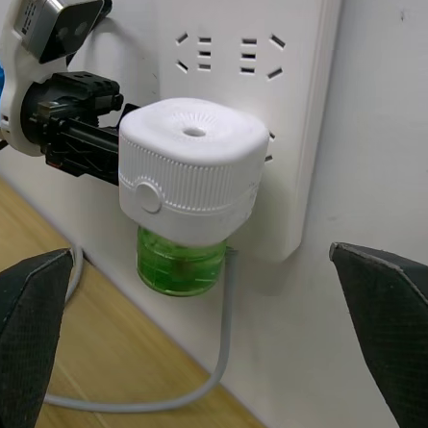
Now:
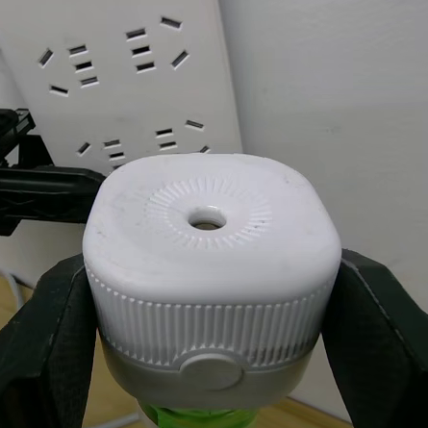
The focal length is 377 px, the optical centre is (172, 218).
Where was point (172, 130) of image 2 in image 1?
hidden
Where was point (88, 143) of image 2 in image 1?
hidden
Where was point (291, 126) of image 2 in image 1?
[369, 164]
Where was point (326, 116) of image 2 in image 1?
[406, 162]
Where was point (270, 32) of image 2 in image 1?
[370, 69]
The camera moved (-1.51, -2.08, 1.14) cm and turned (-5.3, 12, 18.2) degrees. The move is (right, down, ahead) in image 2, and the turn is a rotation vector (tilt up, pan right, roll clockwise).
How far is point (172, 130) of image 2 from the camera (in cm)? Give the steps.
In image 1: hidden, so can't triangulate
Depth by eye ≈ 17.1 cm
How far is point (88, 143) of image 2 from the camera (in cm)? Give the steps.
In image 1: hidden, so can't triangulate
Depth by eye ≈ 18.1 cm
